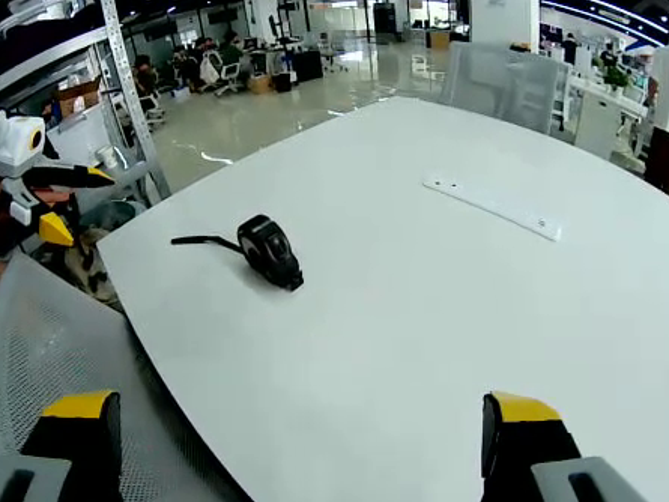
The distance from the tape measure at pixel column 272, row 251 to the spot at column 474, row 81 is 41.1 in.
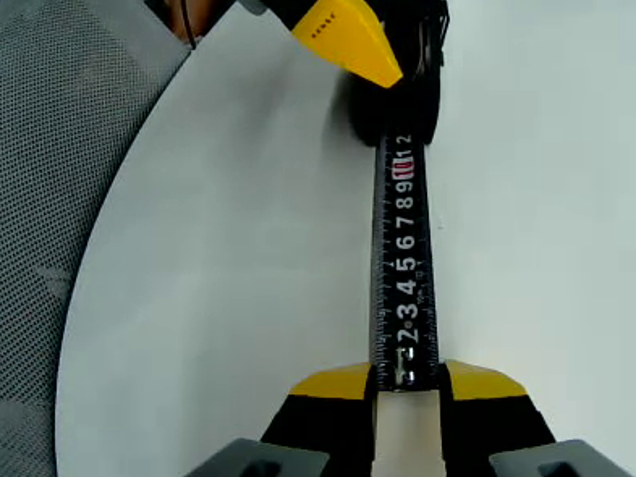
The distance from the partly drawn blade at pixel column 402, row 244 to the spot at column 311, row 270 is 1.7 in.
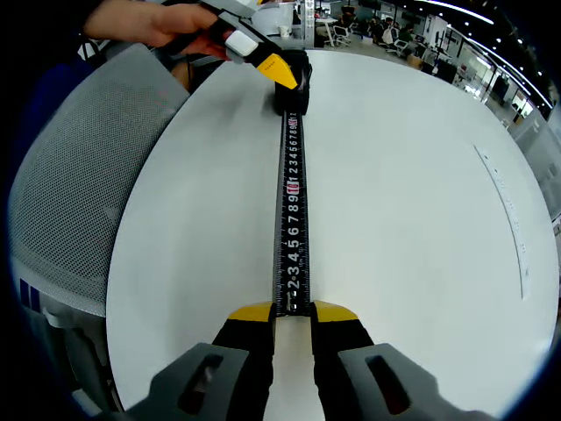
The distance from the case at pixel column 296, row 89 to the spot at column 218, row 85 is 9.1 in.
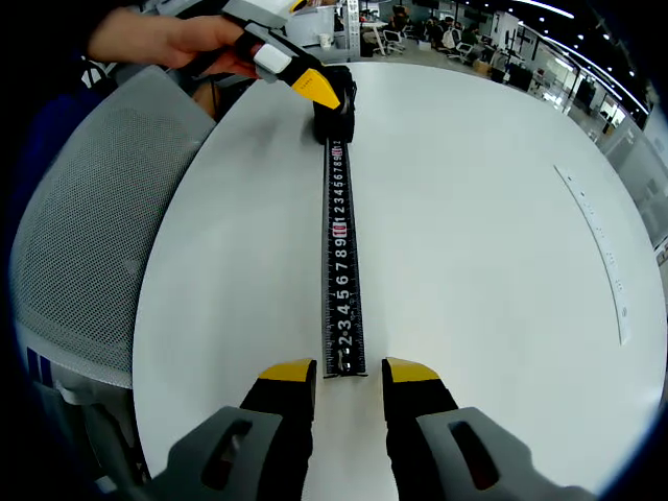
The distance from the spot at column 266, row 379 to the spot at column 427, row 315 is 4.3 in.
